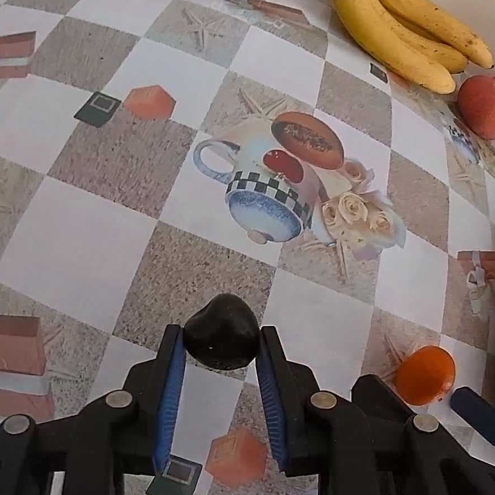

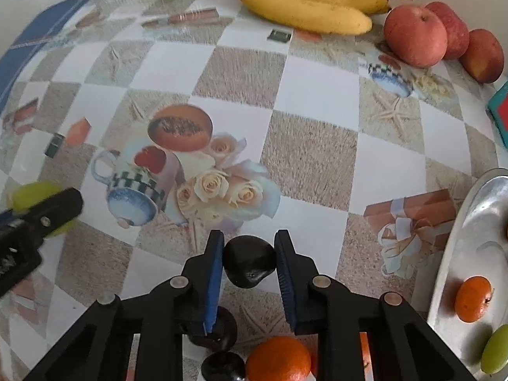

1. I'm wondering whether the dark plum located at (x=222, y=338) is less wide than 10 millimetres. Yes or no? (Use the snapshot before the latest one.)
No
